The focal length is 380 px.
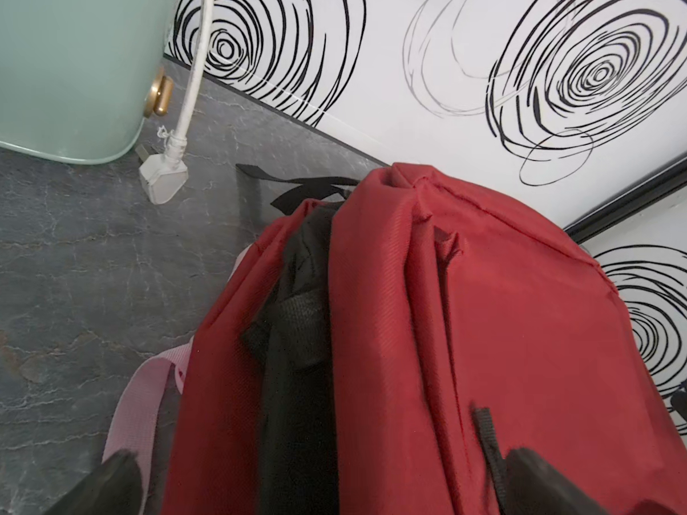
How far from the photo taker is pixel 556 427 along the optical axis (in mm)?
232

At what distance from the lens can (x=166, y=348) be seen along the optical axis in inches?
9.53

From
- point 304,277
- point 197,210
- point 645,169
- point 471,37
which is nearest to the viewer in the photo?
point 304,277

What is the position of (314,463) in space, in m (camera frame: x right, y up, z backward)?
(-0.011, -0.068, -0.135)

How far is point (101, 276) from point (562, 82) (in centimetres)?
60.3

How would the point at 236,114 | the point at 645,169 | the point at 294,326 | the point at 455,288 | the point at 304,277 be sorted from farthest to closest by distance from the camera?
the point at 645,169 > the point at 236,114 > the point at 455,288 > the point at 304,277 > the point at 294,326

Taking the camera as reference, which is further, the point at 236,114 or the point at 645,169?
the point at 645,169

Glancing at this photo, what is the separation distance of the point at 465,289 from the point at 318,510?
0.444 ft

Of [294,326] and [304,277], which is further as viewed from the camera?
[304,277]

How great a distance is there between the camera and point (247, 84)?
0.450 meters

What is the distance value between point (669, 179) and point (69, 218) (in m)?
0.917

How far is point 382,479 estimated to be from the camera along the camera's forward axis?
0.118 meters

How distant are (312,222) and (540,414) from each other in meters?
0.164

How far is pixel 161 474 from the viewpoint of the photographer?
205mm

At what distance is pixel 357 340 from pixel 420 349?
0.043m

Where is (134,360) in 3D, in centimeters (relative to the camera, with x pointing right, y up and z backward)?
(-12.8, -5.9, -22.7)

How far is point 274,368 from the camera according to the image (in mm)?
162

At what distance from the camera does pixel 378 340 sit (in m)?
0.138

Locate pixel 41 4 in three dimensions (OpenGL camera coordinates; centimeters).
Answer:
(-13.8, 10.8, -16.4)

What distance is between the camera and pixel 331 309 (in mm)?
157

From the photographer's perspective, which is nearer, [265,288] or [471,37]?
[265,288]

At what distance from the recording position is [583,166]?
0.692 metres

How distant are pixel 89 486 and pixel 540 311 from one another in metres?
0.269
